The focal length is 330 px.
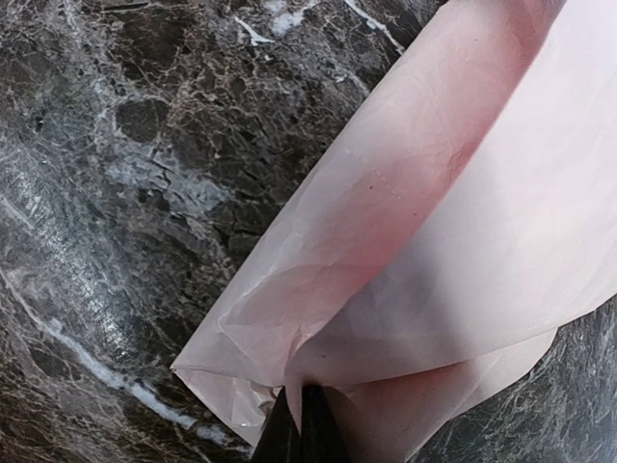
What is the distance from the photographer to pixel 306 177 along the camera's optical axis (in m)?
0.109

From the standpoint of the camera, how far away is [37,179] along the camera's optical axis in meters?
0.082

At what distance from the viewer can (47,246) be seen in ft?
0.271

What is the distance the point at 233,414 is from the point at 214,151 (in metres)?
0.086

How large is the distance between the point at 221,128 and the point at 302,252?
0.158 ft

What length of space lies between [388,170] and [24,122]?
0.130m

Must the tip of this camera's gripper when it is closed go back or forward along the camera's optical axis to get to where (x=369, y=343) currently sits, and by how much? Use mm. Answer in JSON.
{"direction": "forward", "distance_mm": 19}

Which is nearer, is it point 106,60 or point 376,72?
point 106,60

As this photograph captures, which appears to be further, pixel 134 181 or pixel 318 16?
pixel 318 16

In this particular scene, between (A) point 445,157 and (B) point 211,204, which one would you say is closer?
(B) point 211,204

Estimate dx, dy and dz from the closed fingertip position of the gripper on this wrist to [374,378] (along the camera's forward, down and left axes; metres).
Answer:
(0.017, 0.001, -0.027)

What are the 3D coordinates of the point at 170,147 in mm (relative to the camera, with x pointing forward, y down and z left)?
(96, -27, 41)

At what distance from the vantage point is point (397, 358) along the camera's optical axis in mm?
115

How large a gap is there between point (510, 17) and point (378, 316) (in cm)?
17.2

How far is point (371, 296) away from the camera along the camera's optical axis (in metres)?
0.114

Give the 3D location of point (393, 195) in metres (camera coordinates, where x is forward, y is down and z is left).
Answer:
(0.116, -0.013, -0.034)

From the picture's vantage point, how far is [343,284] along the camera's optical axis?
112 millimetres

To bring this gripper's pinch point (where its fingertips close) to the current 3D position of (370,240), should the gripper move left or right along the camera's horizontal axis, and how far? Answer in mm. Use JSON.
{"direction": "right", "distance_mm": 25}

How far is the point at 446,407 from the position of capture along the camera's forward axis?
122 mm

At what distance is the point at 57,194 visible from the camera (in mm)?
84

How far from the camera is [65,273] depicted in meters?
0.084

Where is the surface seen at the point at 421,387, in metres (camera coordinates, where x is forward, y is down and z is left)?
(0.119, 0.063, -0.050)

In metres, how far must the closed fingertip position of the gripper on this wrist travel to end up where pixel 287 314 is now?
0.028

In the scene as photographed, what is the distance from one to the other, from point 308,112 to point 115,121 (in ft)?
0.215

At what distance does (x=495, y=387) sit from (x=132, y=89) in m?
0.205
